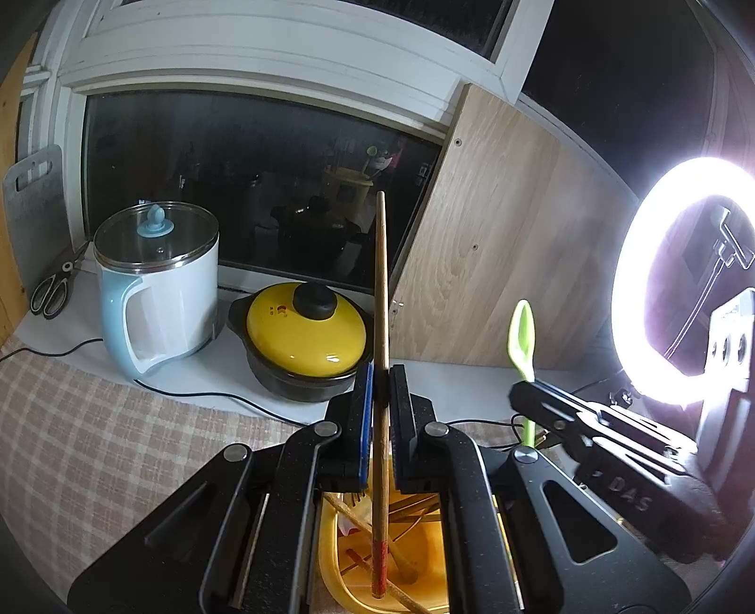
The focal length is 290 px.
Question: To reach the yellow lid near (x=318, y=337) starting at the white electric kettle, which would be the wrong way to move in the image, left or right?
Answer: Left

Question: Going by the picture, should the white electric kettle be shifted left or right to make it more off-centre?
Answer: Left

